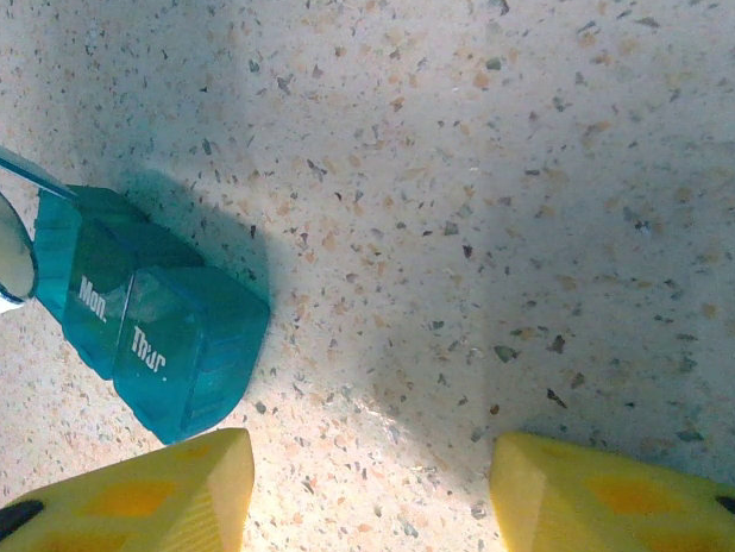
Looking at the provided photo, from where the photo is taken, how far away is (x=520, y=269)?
0.087 meters

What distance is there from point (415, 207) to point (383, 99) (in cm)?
2.5

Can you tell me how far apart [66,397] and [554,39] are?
0.212 meters

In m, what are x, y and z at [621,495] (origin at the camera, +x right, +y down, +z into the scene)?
(0.039, 0.034, 0.070)

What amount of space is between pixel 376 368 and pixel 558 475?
0.152ft

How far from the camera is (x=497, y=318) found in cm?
9.0

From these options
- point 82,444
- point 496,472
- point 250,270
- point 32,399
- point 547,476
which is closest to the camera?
point 547,476

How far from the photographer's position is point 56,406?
19.5cm

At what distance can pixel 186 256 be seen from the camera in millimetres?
132

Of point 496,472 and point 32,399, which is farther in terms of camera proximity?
point 32,399

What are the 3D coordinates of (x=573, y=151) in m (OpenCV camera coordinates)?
(0.036, -0.022, 0.081)

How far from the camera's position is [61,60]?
0.171 m

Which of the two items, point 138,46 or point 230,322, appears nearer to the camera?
point 230,322

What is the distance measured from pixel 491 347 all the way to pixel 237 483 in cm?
5.4

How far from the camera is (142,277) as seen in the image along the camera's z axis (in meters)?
0.116

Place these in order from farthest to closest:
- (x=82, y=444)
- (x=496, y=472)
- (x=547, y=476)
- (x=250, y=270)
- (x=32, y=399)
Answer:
(x=32, y=399) > (x=82, y=444) > (x=250, y=270) > (x=496, y=472) > (x=547, y=476)

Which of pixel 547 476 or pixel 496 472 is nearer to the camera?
pixel 547 476

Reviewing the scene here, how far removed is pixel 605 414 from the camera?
8.1 cm

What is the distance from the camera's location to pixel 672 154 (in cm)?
7.3

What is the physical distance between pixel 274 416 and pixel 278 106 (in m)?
0.081

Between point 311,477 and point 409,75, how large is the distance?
9.9 cm

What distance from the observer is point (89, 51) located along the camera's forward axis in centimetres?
16.1

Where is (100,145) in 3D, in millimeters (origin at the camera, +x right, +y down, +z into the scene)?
(-93, -45, 161)
